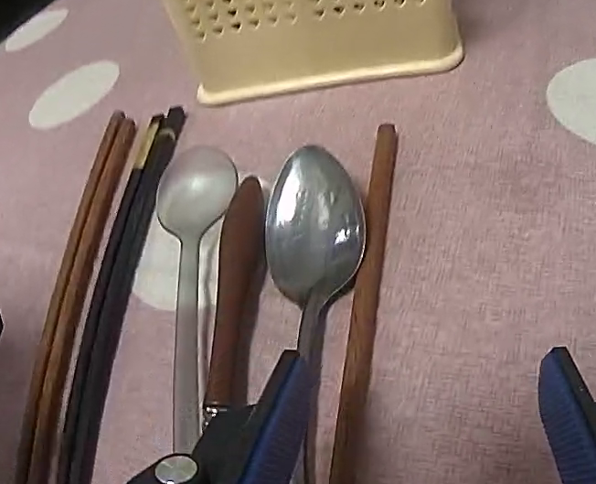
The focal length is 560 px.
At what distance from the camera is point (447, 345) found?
6.09 inches

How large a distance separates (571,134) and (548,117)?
1.4 centimetres

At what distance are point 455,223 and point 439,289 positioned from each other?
0.027 meters

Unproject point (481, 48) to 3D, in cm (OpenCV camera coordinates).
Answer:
(8.5, -9.4, 24.8)

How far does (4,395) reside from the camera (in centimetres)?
19.0

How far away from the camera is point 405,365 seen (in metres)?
0.155

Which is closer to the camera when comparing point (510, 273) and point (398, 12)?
point (510, 273)

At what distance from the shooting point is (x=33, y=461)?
0.167m

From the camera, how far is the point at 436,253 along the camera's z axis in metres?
0.177

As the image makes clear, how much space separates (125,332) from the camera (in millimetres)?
193

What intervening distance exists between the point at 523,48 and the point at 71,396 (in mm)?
242

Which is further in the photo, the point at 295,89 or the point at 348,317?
the point at 295,89

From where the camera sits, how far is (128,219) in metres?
0.225

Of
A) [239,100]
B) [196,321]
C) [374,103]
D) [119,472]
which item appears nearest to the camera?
[119,472]

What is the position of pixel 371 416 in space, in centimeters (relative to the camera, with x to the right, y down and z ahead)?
(1.9, 4.8, 14.7)

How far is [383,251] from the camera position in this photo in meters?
0.182

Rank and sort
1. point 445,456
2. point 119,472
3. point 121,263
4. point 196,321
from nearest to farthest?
point 445,456 < point 119,472 < point 196,321 < point 121,263

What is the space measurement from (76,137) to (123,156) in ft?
0.177

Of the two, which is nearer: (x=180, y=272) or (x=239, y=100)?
(x=180, y=272)

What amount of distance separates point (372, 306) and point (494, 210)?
0.180 ft

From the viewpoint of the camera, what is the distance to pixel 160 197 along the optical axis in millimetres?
220

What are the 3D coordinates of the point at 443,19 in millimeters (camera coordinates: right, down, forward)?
(61, -98, 228)

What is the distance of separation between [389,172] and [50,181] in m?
0.179
